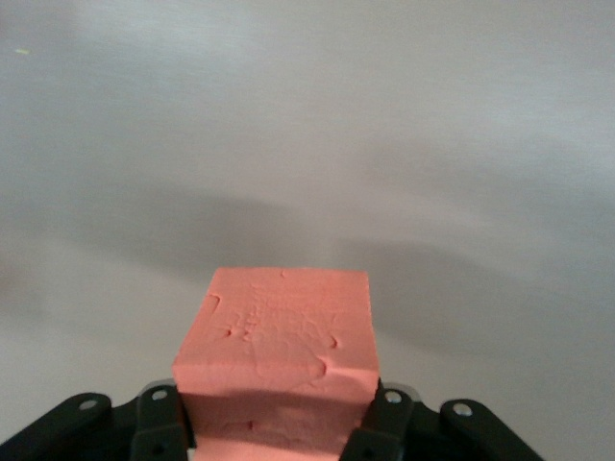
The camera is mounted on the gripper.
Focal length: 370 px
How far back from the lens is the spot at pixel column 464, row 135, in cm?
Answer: 22.8 centimetres
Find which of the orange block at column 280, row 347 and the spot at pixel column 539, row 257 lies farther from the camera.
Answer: the spot at pixel column 539, row 257
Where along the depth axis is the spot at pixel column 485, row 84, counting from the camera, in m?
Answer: 0.217 metres
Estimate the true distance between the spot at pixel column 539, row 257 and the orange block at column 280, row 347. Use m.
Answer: 0.206 metres
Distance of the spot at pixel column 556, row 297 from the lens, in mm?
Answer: 253 millimetres
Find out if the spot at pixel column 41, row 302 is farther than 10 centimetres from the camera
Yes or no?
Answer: yes
